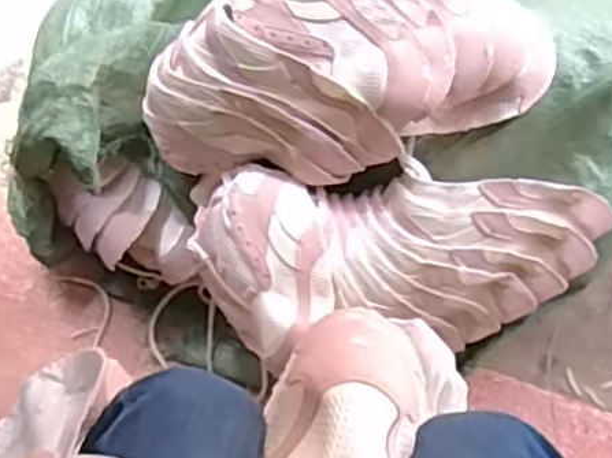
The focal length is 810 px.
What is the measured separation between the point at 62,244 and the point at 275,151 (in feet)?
0.99

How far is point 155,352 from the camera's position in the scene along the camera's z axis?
948mm

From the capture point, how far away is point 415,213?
747 mm

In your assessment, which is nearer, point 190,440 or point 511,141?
point 190,440

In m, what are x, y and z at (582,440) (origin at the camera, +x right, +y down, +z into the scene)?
(0.303, 0.232, 0.888)

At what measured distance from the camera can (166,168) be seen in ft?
2.78

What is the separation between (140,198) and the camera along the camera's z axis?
2.895 feet

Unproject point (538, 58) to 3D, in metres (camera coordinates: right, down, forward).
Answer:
(0.224, -0.165, 0.769)

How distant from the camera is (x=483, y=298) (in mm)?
781

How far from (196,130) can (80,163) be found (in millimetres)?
113

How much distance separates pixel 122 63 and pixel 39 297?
12.55 inches

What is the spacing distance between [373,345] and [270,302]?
27.1 cm

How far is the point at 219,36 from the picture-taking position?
2.429 ft

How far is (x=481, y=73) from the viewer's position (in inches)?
28.46

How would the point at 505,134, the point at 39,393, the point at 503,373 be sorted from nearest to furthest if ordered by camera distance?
the point at 39,393 < the point at 505,134 < the point at 503,373

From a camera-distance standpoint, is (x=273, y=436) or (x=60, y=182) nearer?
(x=273, y=436)

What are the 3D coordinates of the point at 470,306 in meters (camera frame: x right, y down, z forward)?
(0.159, 0.075, 0.783)

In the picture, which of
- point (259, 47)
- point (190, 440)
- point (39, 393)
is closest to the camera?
point (190, 440)

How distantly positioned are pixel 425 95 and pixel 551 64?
15.5 centimetres

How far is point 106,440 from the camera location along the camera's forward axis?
1.596 feet

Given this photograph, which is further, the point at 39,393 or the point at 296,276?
the point at 296,276

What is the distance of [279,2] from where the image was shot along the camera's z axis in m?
0.73

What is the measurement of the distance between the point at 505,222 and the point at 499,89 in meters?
0.12
